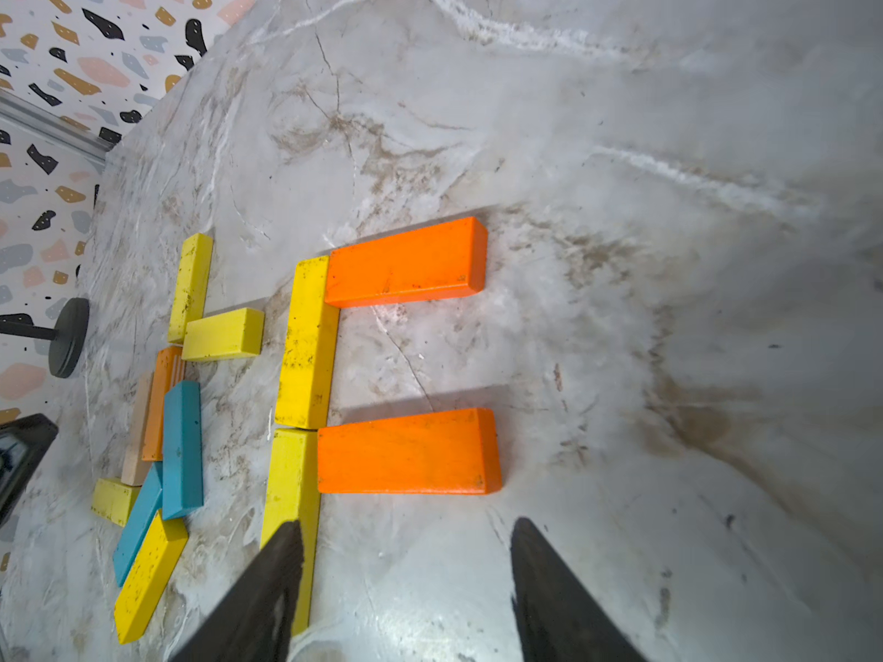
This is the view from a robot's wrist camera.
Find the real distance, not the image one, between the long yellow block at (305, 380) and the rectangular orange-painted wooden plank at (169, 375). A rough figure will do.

182 mm or so.

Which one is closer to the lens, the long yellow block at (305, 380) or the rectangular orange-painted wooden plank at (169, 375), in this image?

Should be the long yellow block.

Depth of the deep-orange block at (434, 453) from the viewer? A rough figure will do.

I'd estimate 144 mm.

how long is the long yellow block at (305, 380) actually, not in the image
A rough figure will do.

Roughly 88 mm at its longest.

